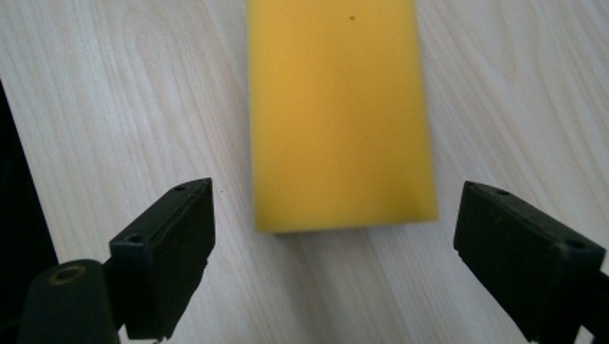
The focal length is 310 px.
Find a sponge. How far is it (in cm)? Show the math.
Location: (343, 171)
Opposite edges: (251, 117), (424, 109)
Apparent size = sqrt((424 - 251)**2 + (117 - 109)**2) = 173 px
True size ~ 6.7 cm
Distance = focal length * true size / apparent size = 310 * 6.7 / 173 = 12.0 cm
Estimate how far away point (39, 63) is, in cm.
15.3
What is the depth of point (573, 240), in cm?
6.1
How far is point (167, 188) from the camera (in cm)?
14.8
